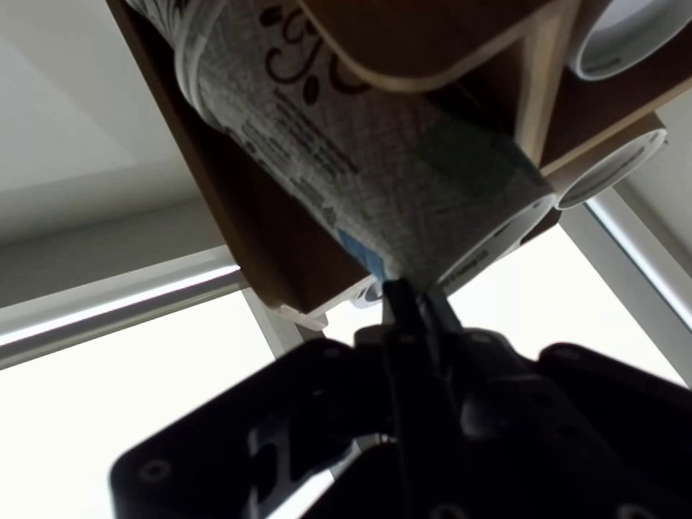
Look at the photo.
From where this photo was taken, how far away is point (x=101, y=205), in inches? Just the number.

32.1

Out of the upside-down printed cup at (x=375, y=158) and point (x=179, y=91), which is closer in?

upside-down printed cup at (x=375, y=158)

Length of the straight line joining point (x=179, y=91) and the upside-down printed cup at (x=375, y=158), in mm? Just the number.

118

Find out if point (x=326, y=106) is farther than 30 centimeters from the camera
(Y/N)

N

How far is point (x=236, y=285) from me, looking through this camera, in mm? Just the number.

950

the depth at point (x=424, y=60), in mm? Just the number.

125

